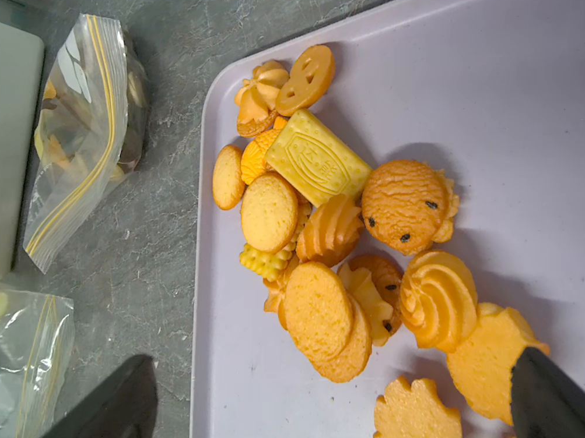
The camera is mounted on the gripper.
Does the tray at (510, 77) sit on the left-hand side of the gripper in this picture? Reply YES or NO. NO.
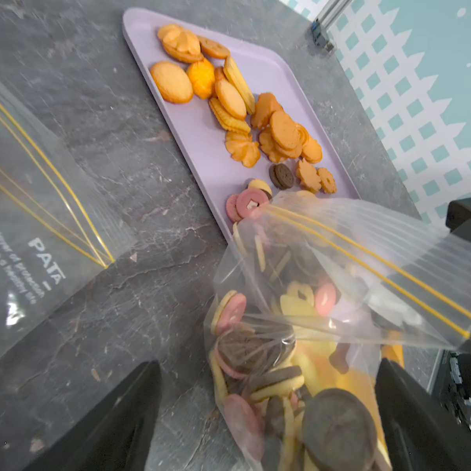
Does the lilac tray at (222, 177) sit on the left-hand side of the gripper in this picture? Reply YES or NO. YES.
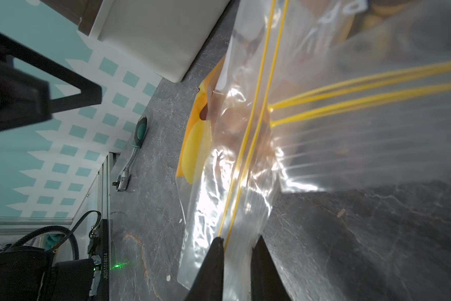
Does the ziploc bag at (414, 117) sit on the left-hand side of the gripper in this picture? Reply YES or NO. NO.
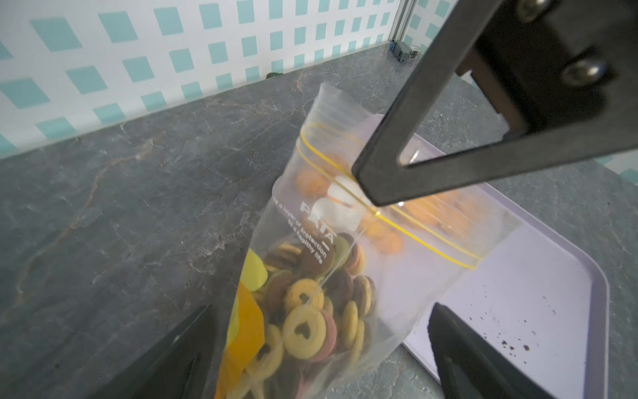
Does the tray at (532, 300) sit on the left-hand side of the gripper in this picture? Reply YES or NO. NO.
